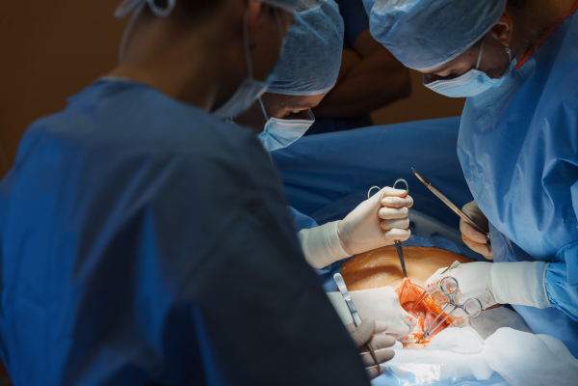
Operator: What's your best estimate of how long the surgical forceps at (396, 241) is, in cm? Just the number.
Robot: 20.2
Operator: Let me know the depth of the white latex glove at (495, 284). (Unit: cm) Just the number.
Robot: 112.4
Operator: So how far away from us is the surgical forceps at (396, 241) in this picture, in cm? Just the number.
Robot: 129.2
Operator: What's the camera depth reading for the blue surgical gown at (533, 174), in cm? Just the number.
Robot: 99.1
